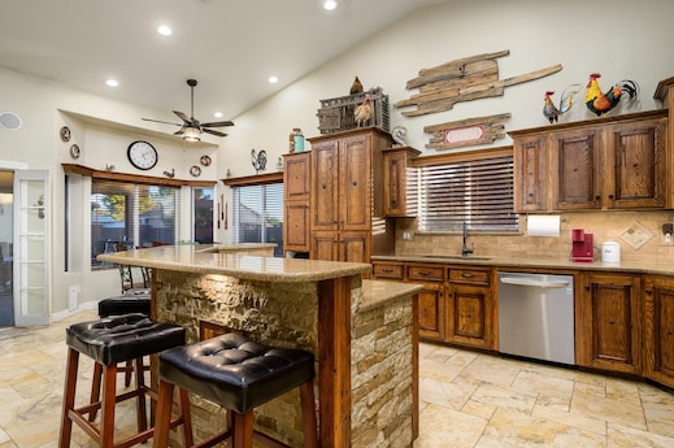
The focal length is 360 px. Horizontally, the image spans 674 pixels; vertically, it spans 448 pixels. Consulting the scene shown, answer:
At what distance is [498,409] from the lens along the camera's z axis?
8.17 ft

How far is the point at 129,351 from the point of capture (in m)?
1.66

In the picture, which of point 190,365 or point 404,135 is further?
point 404,135

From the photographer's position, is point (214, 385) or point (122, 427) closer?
point (214, 385)

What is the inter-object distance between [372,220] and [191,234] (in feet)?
13.7

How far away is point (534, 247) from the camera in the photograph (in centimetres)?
383

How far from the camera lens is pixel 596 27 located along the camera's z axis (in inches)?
141

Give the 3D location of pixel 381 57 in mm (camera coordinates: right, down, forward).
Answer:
(609, -2263, 5000)

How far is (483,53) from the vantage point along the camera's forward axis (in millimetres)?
4200

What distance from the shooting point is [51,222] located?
503cm

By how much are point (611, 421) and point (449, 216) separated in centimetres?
257

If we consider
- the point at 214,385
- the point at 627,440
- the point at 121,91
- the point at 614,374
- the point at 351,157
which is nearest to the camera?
the point at 214,385

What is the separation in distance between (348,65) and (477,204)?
2.76 metres

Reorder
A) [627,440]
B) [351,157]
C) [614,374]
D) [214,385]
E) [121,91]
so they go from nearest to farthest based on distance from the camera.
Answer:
[214,385]
[627,440]
[614,374]
[351,157]
[121,91]

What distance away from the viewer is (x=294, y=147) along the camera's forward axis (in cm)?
539

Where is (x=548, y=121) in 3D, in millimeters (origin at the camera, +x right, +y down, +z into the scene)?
(2213, -1067, 3776)

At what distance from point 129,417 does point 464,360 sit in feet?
9.26

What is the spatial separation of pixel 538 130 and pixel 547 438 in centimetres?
272

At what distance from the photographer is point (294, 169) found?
17.4ft

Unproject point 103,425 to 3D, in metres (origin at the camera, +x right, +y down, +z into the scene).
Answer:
(-1.01, 0.88, 1.57)

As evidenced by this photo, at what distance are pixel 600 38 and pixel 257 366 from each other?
435cm

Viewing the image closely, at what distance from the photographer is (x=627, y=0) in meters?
3.46

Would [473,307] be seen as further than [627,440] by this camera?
Yes
